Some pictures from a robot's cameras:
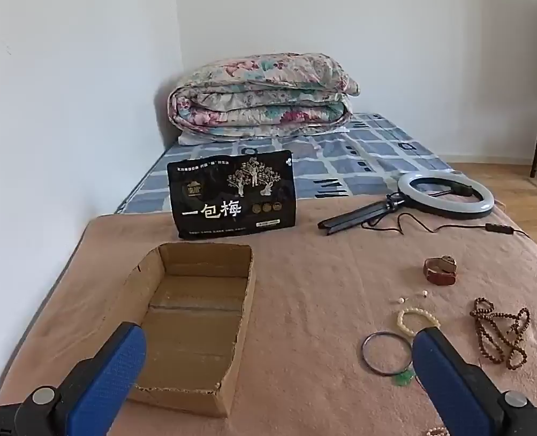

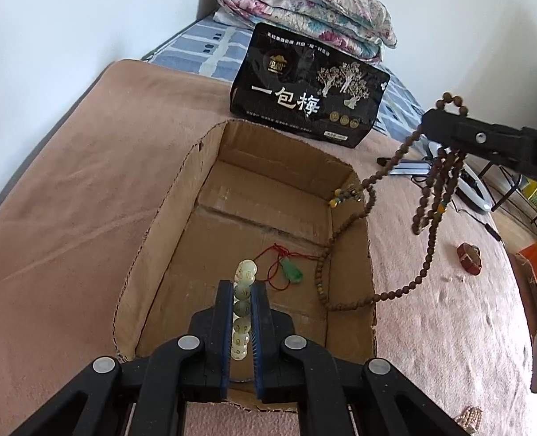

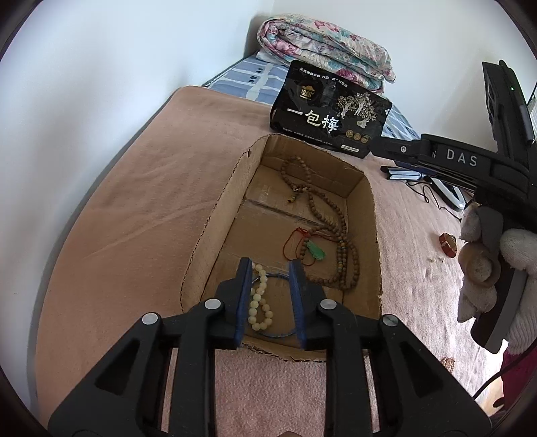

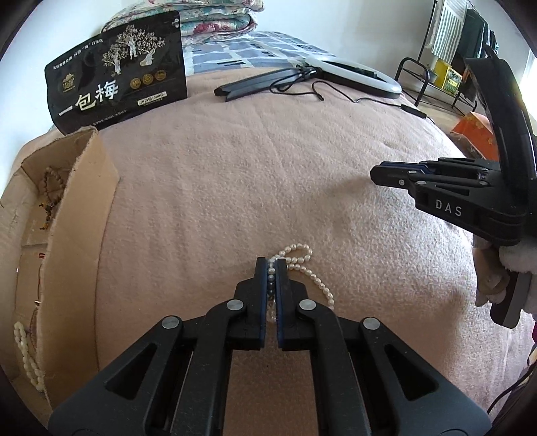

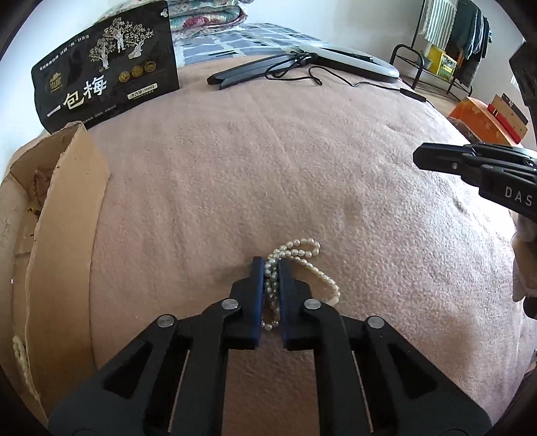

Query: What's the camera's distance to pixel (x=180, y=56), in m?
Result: about 0.41 metres
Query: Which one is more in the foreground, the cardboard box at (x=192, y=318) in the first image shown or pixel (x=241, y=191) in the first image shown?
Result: the cardboard box at (x=192, y=318) in the first image shown
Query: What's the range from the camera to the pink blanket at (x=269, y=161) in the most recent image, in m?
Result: about 0.16 metres
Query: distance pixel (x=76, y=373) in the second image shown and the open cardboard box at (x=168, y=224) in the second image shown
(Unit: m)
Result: about 0.14 metres
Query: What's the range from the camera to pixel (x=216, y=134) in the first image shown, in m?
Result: about 1.25 metres
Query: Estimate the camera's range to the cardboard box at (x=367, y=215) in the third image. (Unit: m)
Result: about 0.25 metres
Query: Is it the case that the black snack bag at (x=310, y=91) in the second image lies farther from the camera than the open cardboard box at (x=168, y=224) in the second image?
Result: yep
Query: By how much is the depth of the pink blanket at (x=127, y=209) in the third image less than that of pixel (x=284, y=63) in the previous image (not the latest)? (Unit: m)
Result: 0.22 metres
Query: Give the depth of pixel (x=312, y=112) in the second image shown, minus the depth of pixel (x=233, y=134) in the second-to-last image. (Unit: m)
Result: 0.19 metres
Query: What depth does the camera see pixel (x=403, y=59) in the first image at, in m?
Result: about 1.54 metres
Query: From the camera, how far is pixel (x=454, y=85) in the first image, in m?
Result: about 1.59 metres
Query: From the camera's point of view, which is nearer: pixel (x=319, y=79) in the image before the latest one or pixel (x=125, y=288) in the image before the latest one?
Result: pixel (x=125, y=288) in the image before the latest one
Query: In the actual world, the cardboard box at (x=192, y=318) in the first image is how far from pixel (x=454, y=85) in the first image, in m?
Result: about 1.89 metres
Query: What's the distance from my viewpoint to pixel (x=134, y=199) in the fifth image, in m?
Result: about 0.14 metres
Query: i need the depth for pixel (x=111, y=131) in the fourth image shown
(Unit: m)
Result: about 0.22 metres
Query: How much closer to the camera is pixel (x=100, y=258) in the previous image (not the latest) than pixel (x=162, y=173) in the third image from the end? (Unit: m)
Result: 0.14 metres
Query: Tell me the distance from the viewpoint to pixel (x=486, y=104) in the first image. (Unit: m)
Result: about 1.63 metres
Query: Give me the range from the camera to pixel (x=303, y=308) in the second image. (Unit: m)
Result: about 0.24 metres
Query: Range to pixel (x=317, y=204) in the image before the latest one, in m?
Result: about 0.17 metres
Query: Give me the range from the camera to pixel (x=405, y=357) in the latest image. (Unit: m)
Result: about 0.05 metres
